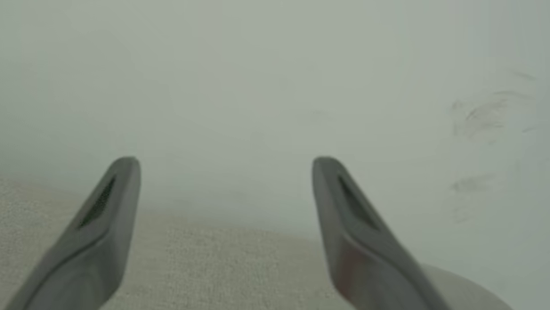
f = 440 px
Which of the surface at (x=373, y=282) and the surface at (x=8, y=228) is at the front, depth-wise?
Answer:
surface at (x=373, y=282)
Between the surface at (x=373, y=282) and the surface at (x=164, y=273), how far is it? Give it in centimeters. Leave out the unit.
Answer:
26
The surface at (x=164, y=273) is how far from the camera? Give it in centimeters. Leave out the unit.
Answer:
30
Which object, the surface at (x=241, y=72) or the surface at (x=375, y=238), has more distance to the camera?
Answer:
surface at (x=241, y=72)
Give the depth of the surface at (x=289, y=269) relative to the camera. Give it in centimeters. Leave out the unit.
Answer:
36
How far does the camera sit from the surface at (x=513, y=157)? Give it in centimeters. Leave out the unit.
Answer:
56
